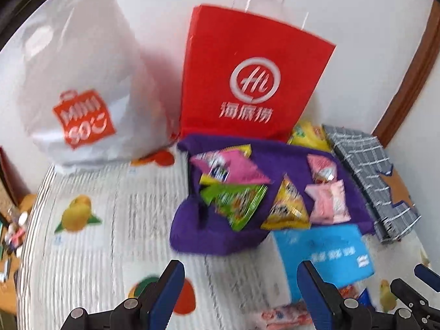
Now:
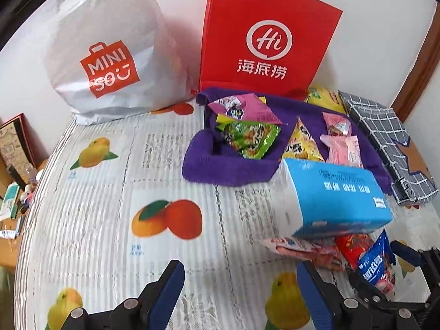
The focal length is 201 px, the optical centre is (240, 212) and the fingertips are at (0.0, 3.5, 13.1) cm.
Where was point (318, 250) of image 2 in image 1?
[304, 317]
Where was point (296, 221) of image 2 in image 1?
[284, 296]
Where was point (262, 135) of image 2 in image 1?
[248, 199]
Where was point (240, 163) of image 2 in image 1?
[228, 237]
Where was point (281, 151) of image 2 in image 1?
[267, 210]
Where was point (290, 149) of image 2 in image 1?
[277, 211]
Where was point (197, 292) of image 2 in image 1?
out of view
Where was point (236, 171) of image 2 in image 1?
[224, 243]
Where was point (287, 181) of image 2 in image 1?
[275, 257]
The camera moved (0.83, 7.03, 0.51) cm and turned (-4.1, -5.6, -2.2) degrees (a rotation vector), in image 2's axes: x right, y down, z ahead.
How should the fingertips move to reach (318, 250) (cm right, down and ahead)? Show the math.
Match in image 1: (304, 317)
Lens distortion: too large to triangulate
Estimated depth: about 19.6 cm
Right of the camera: about 8.2 cm
Down from the camera: about 4.0 cm
Offset = (right, down, depth) - fingertips = (8.2, 4.0, 19.6) - (0.0, 3.5, 13.1) = (8.2, 0.5, 6.5) cm
Between the fingers? no
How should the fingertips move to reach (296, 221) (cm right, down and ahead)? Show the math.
Match in image 1: (284, 296)
Lens distortion: too large to triangulate
Estimated depth: about 19.6 cm
Right of the camera = (x - centre x) * depth / focal length = (296 - 240) * 19.6 / 201 = 5.5 cm
Down from the camera = (y - centre y) * depth / focal length = (221 - 212) * 19.6 / 201 = 0.9 cm
Offset = (right, down, depth) - fingertips = (5.5, 0.9, 19.6) - (0.0, 3.5, 13.1) = (5.5, -2.6, 6.5) cm
Between the fingers? no
